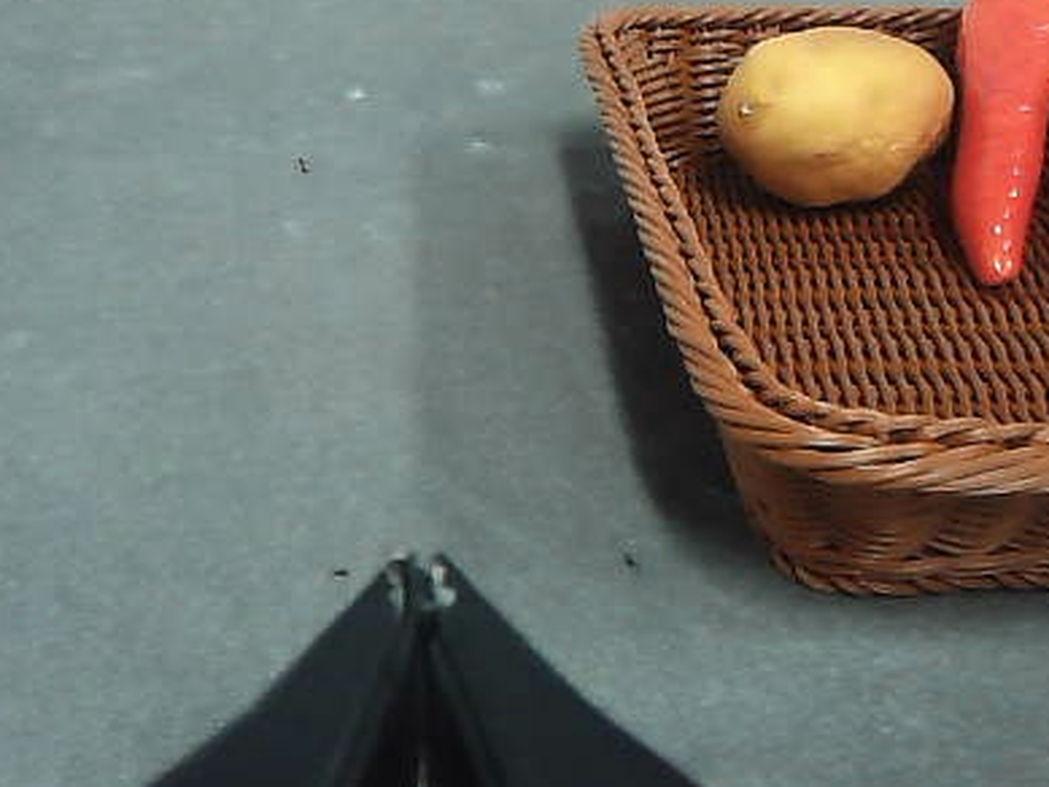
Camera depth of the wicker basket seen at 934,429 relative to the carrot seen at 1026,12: closer.
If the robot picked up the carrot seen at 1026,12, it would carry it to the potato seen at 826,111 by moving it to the left in the frame.
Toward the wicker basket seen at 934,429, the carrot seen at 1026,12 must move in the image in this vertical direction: down.
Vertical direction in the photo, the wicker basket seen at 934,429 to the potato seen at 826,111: up.
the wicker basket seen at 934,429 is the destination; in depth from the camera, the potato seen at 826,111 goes closer
